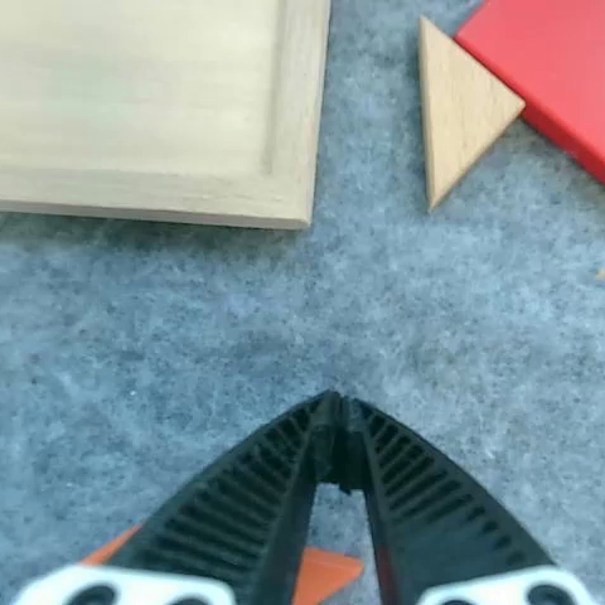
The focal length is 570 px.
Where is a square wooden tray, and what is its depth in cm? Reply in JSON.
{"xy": [155, 110], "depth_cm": 14.4}
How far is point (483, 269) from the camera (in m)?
0.14
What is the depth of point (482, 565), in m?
0.08
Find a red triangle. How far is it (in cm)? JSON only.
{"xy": [575, 57], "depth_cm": 13.7}
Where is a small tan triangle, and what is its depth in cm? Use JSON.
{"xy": [469, 106], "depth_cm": 13.6}
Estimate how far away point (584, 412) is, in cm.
13.3
